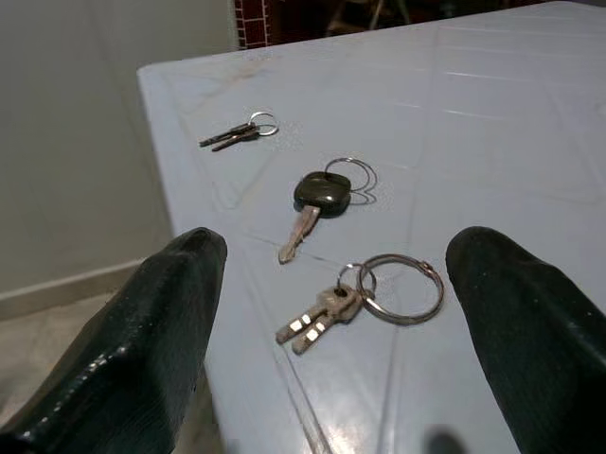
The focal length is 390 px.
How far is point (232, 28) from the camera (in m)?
0.903
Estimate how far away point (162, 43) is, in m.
0.879
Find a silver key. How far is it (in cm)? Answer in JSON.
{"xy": [337, 305], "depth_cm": 17.8}
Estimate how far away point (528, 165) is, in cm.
27.7
